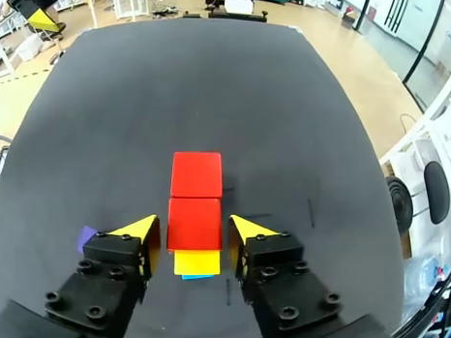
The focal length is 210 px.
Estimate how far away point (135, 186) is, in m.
0.241
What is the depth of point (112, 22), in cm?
234.6
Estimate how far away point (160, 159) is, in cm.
26.3
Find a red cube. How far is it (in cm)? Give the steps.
Pixel: (195, 218)
Edges: (167, 224), (221, 224)
Apparent size = 221 - 167 = 54 px
Actual size ≈ 3.0 cm
Depth = focal length * actual size / apparent size = 210 * 3.0 / 54 = 11.7 cm
